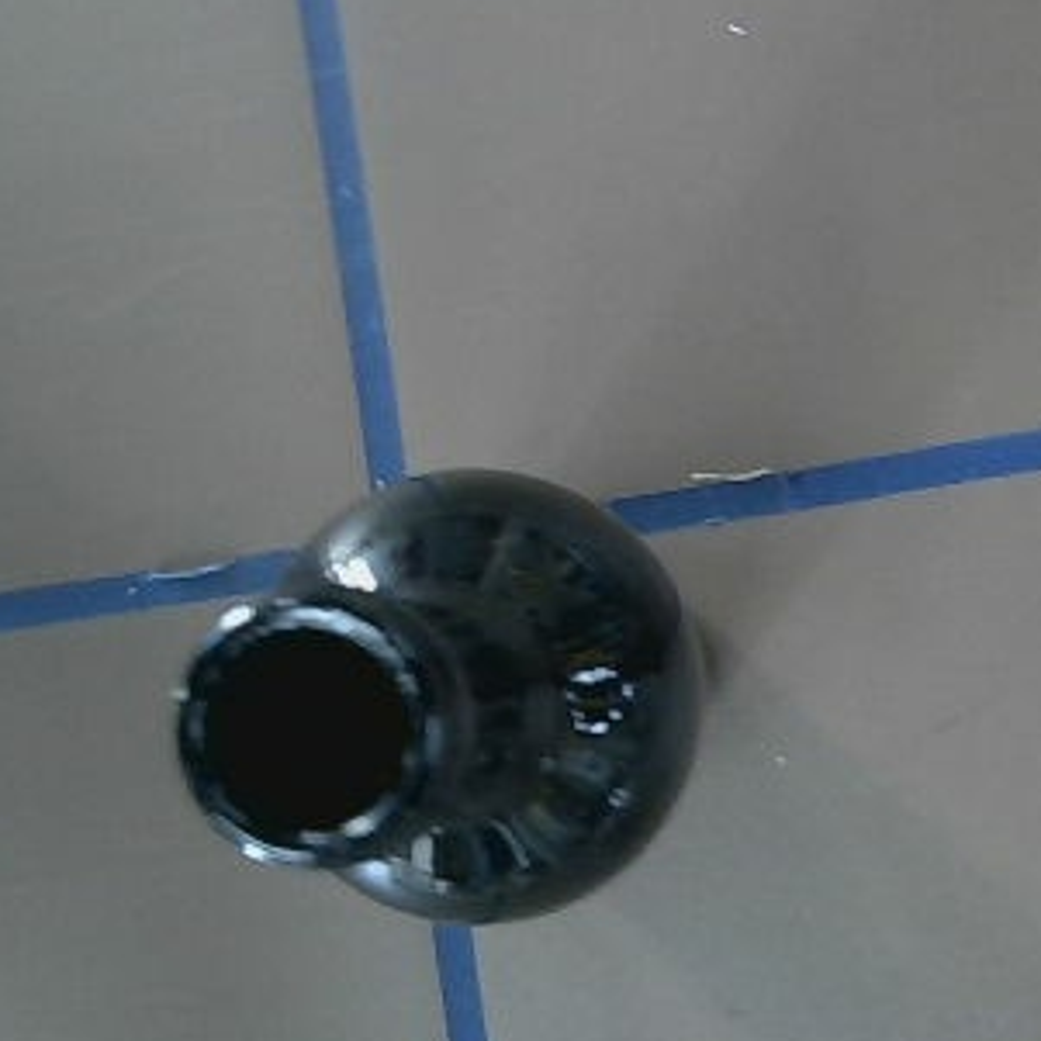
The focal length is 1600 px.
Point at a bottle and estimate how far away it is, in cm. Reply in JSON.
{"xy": [447, 721], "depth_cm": 16.0}
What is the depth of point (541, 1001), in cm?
40.5
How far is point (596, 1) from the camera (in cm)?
39.8
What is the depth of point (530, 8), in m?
0.400
